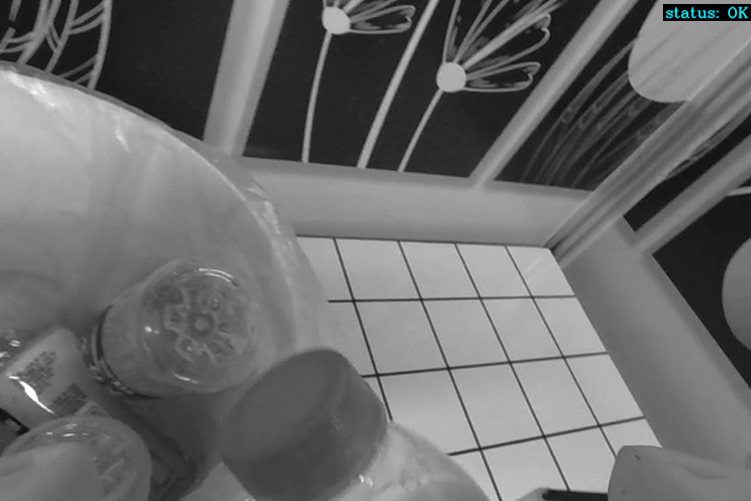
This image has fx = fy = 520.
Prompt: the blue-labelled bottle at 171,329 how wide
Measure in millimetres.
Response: 62 millimeters

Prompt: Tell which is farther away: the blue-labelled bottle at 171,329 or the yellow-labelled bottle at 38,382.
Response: the yellow-labelled bottle

